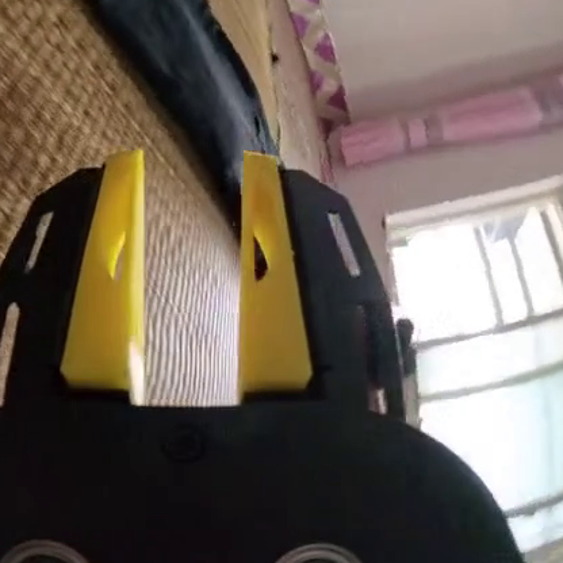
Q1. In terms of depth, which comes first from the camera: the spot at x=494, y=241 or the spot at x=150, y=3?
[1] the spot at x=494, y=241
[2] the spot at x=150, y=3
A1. [2]

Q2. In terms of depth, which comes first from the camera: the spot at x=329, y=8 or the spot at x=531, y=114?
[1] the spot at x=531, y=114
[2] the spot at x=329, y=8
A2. [2]

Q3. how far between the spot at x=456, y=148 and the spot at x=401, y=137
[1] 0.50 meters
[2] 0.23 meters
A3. [1]

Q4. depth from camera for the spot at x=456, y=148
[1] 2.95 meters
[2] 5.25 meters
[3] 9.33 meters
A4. [1]

